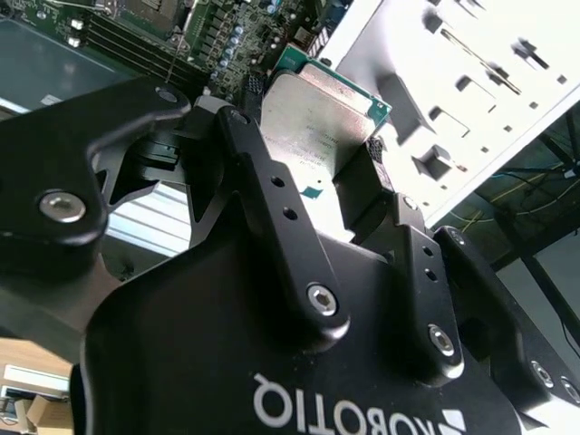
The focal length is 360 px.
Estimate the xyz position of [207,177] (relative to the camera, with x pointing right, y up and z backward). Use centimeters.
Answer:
(-2.6, 1.3, -11.7)

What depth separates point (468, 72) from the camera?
439mm

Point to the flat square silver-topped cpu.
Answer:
(318, 118)

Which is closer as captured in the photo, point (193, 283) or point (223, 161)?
point (193, 283)

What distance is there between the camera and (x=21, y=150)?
0.07 meters

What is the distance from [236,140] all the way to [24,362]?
58.45 inches

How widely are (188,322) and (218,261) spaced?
0.052ft

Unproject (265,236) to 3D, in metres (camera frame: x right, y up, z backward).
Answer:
(-0.005, -0.004, -0.078)

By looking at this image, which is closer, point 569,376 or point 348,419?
point 348,419

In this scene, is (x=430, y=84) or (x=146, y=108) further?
(x=430, y=84)

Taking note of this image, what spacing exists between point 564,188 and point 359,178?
182.3 centimetres

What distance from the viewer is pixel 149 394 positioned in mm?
52

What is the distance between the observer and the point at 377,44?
41.9 cm

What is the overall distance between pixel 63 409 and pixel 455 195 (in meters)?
1.58

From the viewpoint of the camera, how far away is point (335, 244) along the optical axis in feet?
0.32

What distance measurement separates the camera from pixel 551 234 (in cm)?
140.5

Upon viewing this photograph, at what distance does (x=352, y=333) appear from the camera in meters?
0.08

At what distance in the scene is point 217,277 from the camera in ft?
0.24
